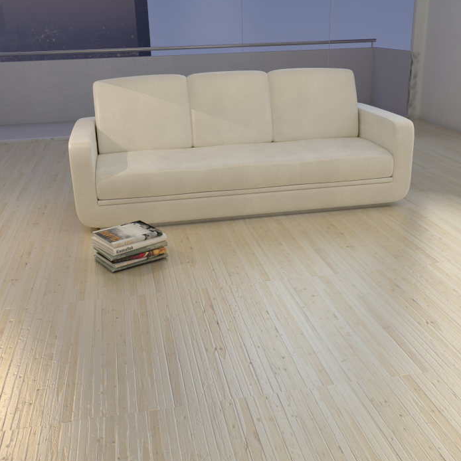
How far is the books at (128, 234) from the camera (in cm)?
315.5
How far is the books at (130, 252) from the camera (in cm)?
318.1
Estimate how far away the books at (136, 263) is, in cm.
320.5
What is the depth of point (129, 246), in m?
3.150
